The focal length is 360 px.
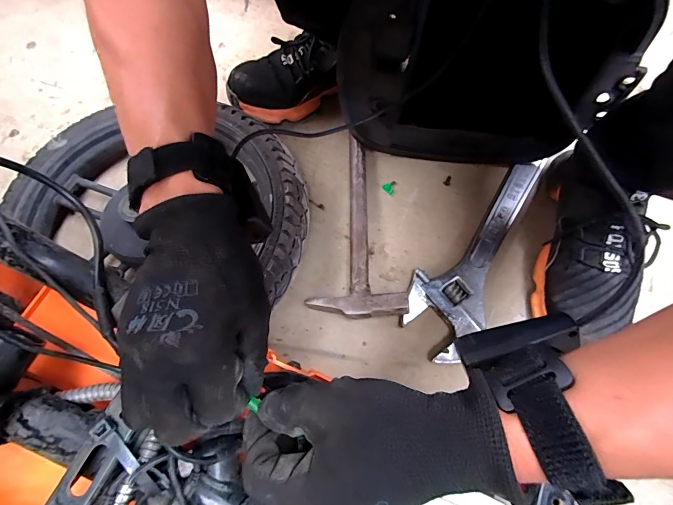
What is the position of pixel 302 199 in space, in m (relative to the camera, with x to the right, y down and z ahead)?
(-0.043, -0.067, 0.452)

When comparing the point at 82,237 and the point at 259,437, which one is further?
the point at 82,237

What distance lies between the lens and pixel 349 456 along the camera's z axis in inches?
6.88

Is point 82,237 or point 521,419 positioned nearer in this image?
point 521,419

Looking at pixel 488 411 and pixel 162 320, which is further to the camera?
pixel 162 320

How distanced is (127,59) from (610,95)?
45.7 centimetres

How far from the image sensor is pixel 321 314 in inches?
17.52

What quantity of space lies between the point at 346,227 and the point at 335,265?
53mm

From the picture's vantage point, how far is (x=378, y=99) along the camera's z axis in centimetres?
45.6

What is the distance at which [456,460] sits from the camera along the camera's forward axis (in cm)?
16.3

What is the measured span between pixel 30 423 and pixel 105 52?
25.6cm

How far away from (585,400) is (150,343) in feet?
0.667

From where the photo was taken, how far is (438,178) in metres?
0.506

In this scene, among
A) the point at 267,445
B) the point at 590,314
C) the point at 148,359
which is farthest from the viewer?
the point at 590,314

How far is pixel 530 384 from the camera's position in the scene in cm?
16.5

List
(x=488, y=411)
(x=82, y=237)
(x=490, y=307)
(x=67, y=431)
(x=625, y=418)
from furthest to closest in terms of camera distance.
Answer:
(x=82, y=237)
(x=490, y=307)
(x=67, y=431)
(x=488, y=411)
(x=625, y=418)

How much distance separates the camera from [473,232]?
47.8cm

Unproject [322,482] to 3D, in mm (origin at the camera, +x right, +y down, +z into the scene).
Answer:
(-7, 113, 176)

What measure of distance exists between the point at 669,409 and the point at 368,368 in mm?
308

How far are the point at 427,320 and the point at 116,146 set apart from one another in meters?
0.496

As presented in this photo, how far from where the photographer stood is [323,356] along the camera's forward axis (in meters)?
0.426

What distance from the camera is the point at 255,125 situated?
483mm

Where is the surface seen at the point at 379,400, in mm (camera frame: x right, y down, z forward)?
(22, 76, 184)
